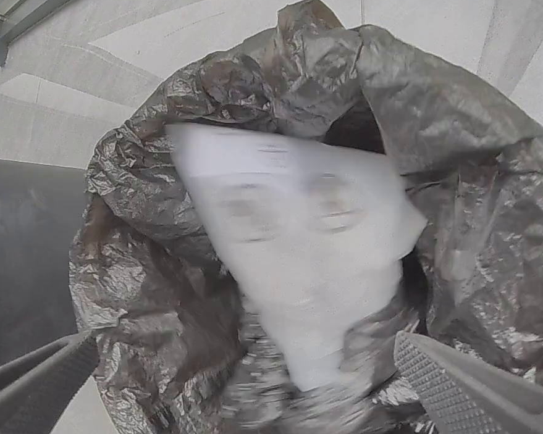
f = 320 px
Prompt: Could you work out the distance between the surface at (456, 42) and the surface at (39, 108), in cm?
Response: Around 85.4cm.

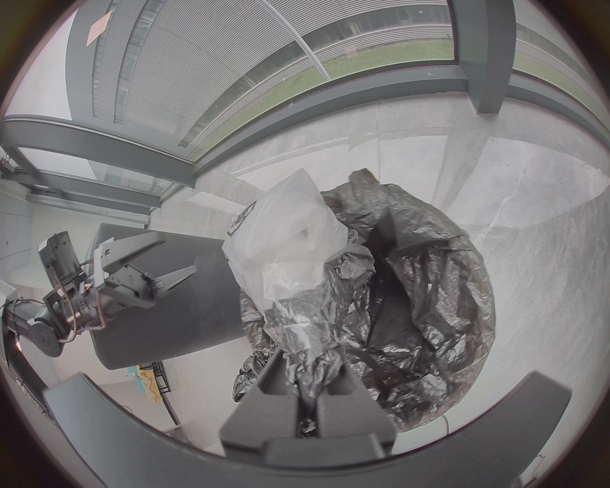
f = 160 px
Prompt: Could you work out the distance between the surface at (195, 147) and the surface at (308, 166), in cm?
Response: Around 76.0cm.

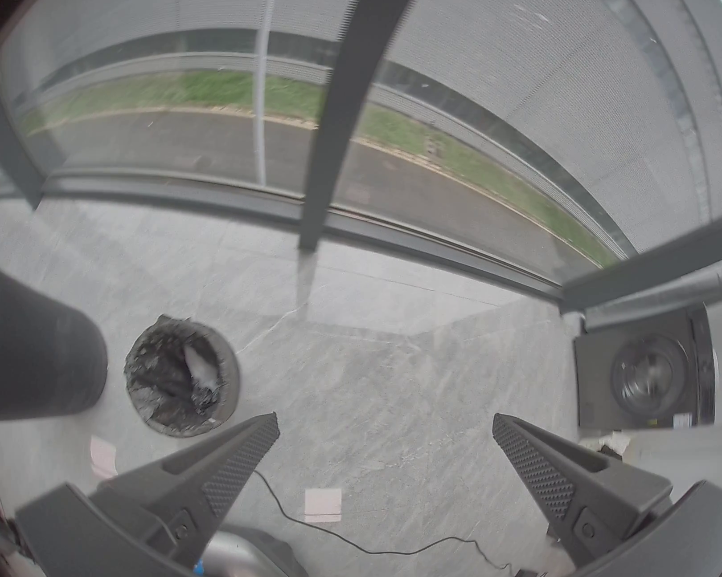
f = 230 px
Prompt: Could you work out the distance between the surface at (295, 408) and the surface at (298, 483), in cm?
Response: Around 23.3cm.

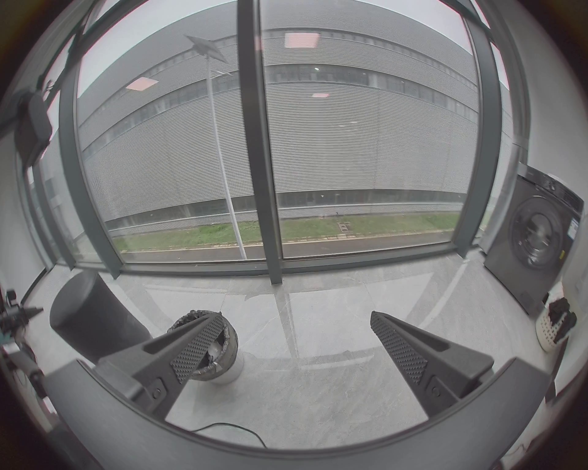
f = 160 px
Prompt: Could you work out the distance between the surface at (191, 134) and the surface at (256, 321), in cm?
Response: Around 95.5cm.

